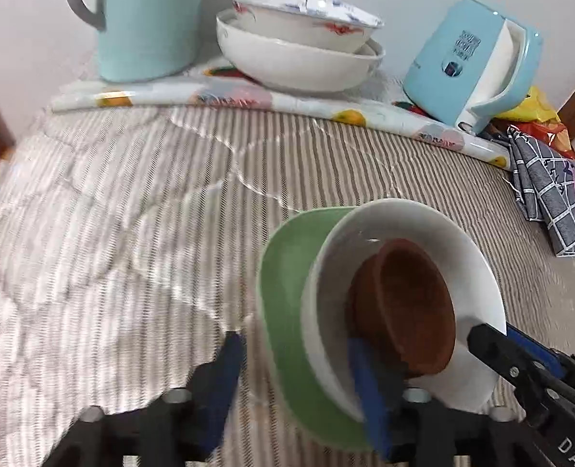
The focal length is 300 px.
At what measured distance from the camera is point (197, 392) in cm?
7.6

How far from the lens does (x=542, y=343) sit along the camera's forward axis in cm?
21.5

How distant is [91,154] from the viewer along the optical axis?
0.718 feet

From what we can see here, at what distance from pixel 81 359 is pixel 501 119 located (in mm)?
621

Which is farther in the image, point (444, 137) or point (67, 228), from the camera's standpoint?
point (444, 137)

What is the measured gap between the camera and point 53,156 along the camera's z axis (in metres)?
0.210

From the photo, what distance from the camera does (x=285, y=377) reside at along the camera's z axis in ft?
0.409

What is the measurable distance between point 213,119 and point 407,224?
0.205m

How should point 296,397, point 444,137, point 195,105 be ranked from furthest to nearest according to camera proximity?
1. point 444,137
2. point 195,105
3. point 296,397

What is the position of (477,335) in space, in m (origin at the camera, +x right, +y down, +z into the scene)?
(0.103, 0.053, 0.129)

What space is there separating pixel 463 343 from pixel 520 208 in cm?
31.4

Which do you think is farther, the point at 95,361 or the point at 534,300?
the point at 534,300

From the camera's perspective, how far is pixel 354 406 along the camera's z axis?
10.1 centimetres

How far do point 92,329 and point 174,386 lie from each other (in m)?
0.066

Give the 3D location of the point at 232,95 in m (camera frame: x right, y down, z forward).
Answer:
(-0.054, -0.137, 0.267)

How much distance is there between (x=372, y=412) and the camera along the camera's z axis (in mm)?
73

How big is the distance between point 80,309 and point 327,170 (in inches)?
8.88

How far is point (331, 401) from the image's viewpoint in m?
0.123

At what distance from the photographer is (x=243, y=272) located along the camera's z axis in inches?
7.61

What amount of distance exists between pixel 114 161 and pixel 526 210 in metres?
0.499

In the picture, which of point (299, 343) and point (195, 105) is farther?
point (195, 105)

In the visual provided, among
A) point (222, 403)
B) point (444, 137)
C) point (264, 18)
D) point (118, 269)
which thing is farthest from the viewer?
point (444, 137)

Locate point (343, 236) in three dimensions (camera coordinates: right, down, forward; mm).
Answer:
(26, 1, 133)
